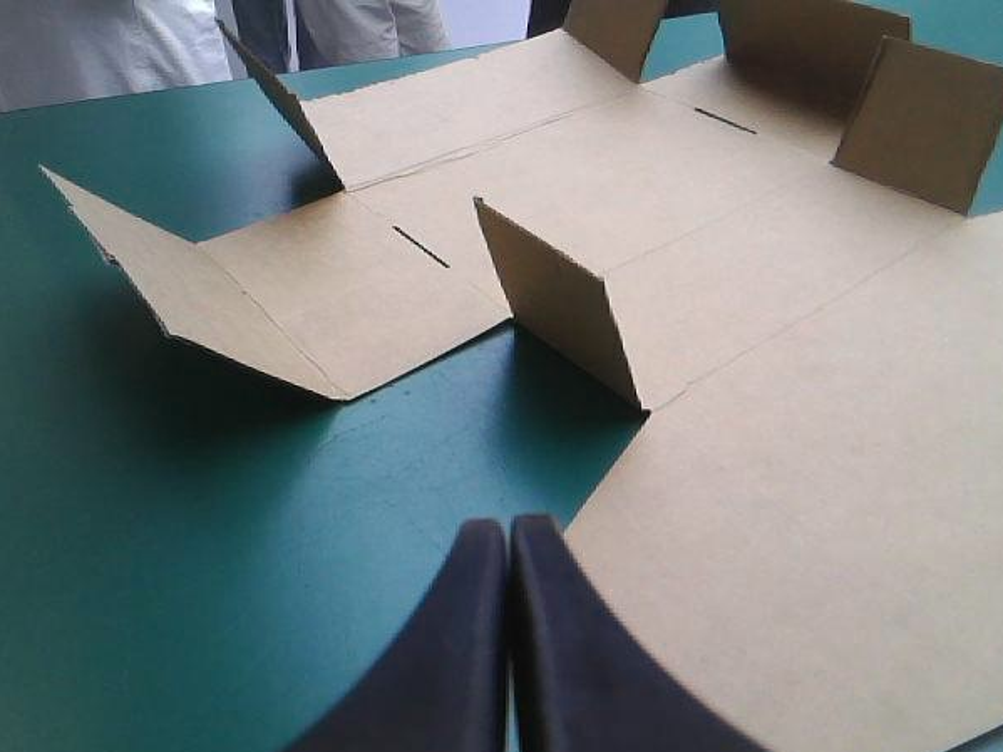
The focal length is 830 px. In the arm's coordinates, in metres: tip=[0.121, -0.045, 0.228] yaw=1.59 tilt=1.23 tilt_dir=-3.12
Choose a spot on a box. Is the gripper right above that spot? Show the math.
Box: pixel (774, 419)
Spot straight below the gripper: below the image
Offset right in the image ≈ 0.125 m
Offset up in the image ≈ 0.199 m
Image right, in the arm's axes = (cos(yaw), sin(yaw)) = (cos(1.59), sin(1.59)) = (-0.019, 1.000)
Image up, in the arm's axes = (-sin(yaw), cos(yaw)) = (-1.000, -0.019)
Move = offset right · image right + offset up · image up = 0.125 · (-0.019, 1.000) + 0.199 · (-1.000, -0.019) = (-0.201, 0.121) m
Goal = tip + move = (0.121, -0.045) + (-0.201, 0.121) = (-0.080, 0.076) m
Distance to move = √((-0.201)² + 0.121²) = 0.235 m
Lined up (within 0.02 m)? 0.235 ≥ 0.02, so no
